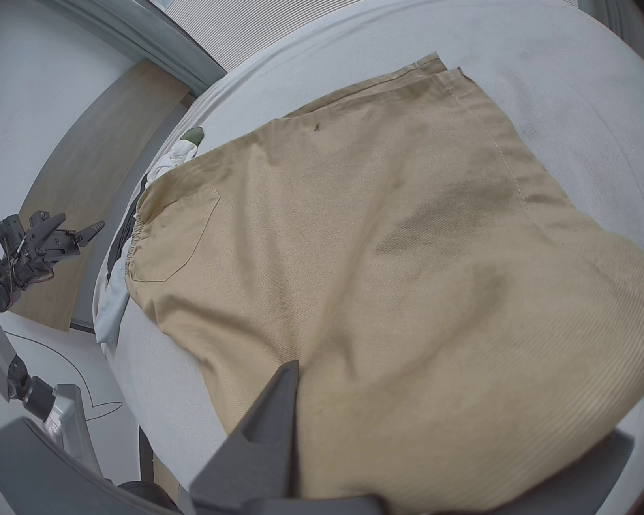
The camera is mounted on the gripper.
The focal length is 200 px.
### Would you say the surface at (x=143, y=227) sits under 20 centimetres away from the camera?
no

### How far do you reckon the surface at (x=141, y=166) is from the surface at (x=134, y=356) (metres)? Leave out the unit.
1.012

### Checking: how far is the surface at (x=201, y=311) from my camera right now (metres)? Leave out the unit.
0.146

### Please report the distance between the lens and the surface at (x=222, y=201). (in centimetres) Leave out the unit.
22.1

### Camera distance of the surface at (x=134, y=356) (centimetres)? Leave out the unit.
22.0

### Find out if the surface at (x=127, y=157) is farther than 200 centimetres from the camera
no

